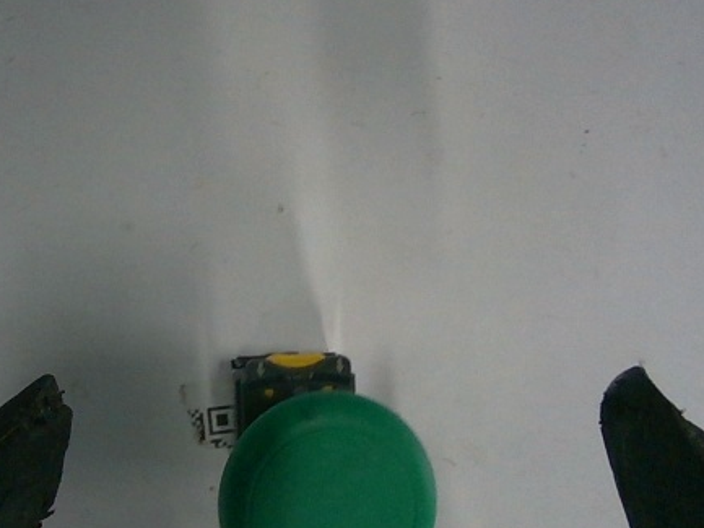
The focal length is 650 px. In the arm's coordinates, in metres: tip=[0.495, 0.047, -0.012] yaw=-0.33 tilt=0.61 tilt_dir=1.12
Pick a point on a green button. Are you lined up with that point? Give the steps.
Green button: pixel (329, 502)
Spot straight below the gripper: (324, 390)
Gap right in the picture ≈ 0.000 m
Gap up in the picture ≈ -0.019 m
Picture right, in the arm's axes = (cos(yaw), sin(yaw)) = (cos(-0.33), sin(-0.33)) = (0.946, -0.324)
Picture up, in the arm's axes = (-sin(yaw), cos(yaw)) = (0.324, 0.946)
Move = gap right · picture right + gap up · picture up = 0.000 · (0.946, -0.324) + (-0.019) · (0.324, 0.946) = (-0.006, -0.018) m
Target = tip + move = (0.495, 0.047) + (-0.006, -0.018) = (0.489, 0.029) m
Length of the move = √((-0.006)² + (-0.018)²) = 0.019 m
Lined up (within 0.02 m)? 0.019 < 0.02, so yes
